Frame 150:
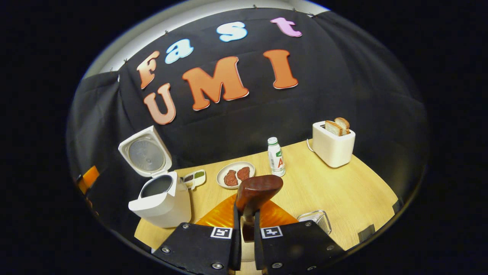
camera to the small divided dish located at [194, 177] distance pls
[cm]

65.7

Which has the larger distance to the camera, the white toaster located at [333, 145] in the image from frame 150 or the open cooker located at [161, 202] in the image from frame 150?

white toaster

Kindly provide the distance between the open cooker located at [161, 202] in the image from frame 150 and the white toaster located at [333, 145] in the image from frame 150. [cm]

62.7

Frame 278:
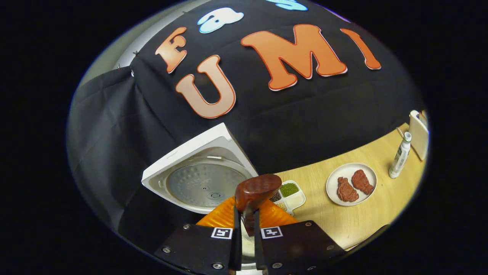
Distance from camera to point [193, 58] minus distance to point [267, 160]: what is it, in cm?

-25.6

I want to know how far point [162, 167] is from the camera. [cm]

16.0

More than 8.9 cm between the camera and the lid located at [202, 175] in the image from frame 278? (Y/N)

Y

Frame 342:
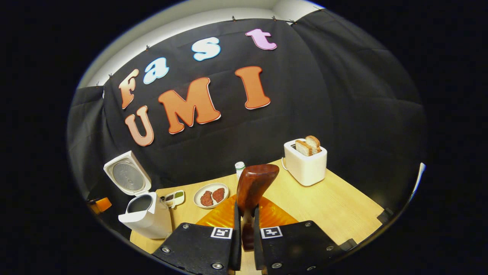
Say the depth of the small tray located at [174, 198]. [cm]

56.6

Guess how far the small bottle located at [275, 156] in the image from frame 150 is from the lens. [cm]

45.7

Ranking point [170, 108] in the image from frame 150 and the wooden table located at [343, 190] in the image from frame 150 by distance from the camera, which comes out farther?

point [170, 108] in the image from frame 150

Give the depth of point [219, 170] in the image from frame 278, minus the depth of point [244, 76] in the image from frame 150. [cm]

-41.1

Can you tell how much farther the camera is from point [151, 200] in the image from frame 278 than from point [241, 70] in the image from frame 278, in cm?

11.0

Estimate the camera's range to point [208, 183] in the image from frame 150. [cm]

59.8

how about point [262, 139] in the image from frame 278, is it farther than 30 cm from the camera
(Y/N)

Y

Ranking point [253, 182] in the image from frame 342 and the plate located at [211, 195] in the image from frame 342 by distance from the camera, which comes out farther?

plate located at [211, 195] in the image from frame 342

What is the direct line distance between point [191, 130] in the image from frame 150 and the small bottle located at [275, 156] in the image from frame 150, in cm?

59.1

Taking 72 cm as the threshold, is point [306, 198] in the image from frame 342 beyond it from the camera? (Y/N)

N

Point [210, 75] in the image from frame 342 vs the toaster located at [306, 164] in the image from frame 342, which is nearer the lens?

toaster located at [306, 164] in the image from frame 342

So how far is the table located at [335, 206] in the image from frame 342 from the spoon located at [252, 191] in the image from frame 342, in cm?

40.7

